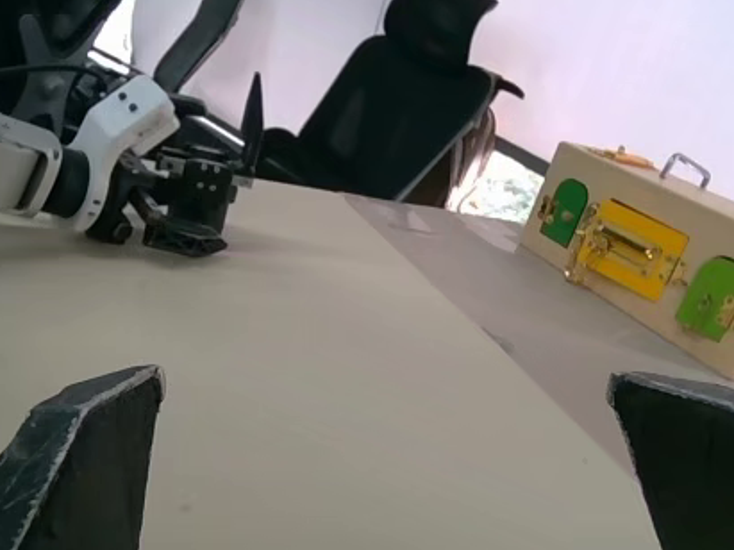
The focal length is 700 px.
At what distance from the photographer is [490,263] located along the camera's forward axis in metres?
0.758

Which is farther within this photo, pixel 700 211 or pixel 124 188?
pixel 700 211

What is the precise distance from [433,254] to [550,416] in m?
0.283

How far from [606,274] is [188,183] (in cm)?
45.3

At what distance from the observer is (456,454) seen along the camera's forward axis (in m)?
0.392

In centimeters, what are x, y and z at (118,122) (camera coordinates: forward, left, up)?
(49.8, 17.6, 10.8)

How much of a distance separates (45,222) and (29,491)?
49.5 centimetres

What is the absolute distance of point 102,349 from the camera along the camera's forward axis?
1.253 ft

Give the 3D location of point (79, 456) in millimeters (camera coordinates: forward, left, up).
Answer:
(71, 30, -19)

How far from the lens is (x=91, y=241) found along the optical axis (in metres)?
0.502

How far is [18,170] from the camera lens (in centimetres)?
45.3

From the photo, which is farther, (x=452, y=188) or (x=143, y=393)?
(x=452, y=188)

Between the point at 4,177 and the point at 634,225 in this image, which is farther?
the point at 634,225

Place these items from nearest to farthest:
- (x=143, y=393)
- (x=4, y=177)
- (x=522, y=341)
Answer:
(x=143, y=393) < (x=4, y=177) < (x=522, y=341)

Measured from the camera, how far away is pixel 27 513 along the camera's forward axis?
6.0cm

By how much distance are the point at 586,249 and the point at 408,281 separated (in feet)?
0.813

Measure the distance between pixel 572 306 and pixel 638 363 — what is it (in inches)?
4.11

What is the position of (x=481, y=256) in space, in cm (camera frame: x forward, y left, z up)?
(77.0, -12.4, 2.0)

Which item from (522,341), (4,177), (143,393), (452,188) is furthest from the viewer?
(452,188)

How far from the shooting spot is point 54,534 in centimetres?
6.3

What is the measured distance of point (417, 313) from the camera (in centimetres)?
57.2

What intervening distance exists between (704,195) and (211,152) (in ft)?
1.750

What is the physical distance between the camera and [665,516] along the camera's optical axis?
0.297ft
